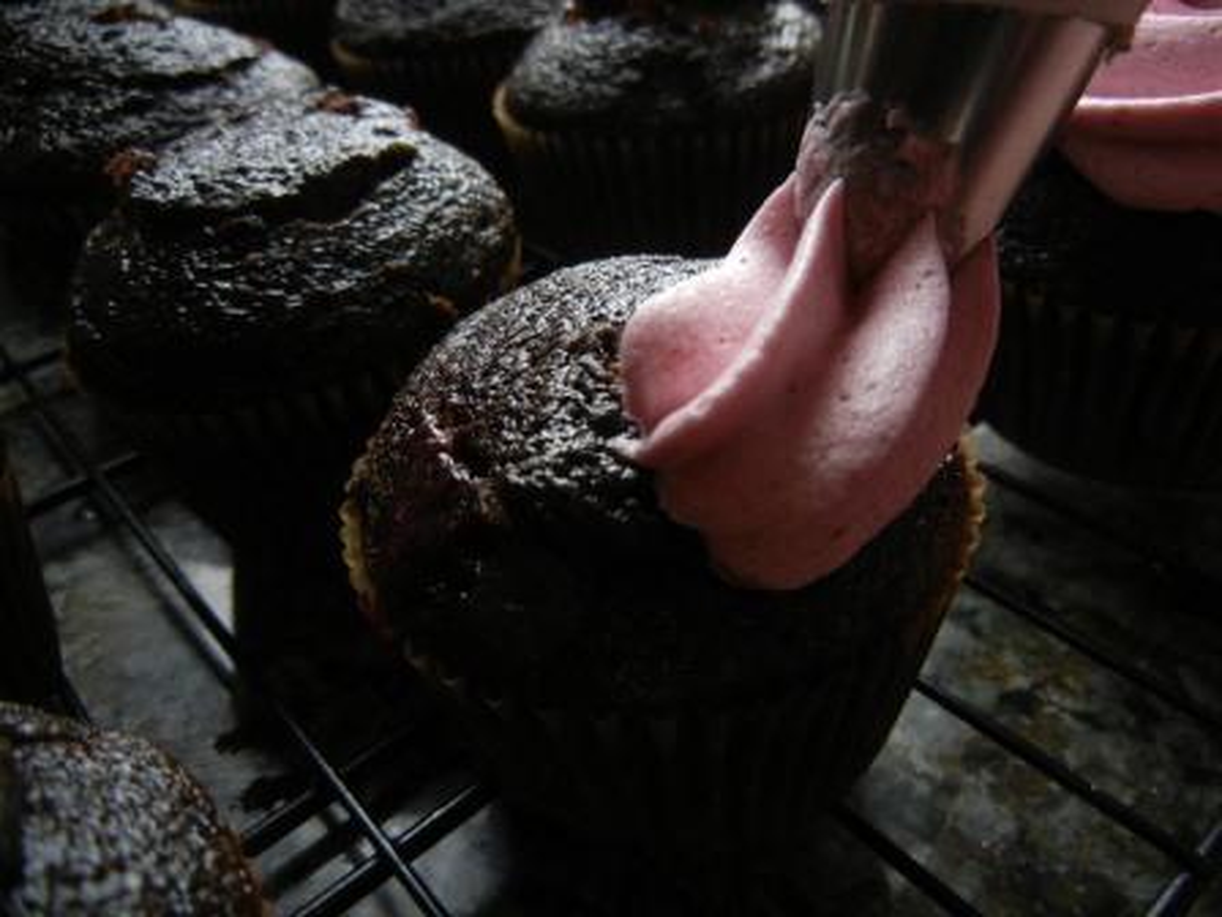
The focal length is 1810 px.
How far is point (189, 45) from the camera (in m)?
0.342
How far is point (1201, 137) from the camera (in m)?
0.235
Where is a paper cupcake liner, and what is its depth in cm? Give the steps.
Location: (699, 743)
Edge pixels: (486, 765), (896, 716)
Apparent span = sqrt((896 - 486)**2 + (765 - 716)**2) = 413 px
Real span ~ 4.9 cm
Distance = focal length * real span / apparent span = 1810 * 4.9 / 413 = 21.5 cm
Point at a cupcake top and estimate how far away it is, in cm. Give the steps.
Location: (587, 525)
Edge pixels: (375, 438), (893, 623)
Apparent span = sqrt((893 - 375)**2 + (623 - 438)**2) = 550 px
Real span ~ 6.3 cm
Distance = focal length * real span / apparent span = 1810 * 6.3 / 550 = 20.7 cm
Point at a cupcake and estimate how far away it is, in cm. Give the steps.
Location: (683, 528)
Edge pixels: (486, 762), (934, 233)
Apparent span = sqrt((934 - 486)**2 + (762 - 233)**2) = 693 px
Real span ~ 7.8 cm
Distance = focal length * real span / apparent span = 1810 * 7.8 / 693 = 20.4 cm
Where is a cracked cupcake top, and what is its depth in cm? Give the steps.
Location: (287, 257)
Edge pixels: (69, 328), (500, 192)
Apparent span = sqrt((500 - 69)**2 + (328 - 192)**2) = 452 px
Real span ~ 6.7 cm
Distance = focal length * real span / apparent span = 1810 * 6.7 / 452 = 26.8 cm
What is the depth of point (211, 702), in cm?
27.2
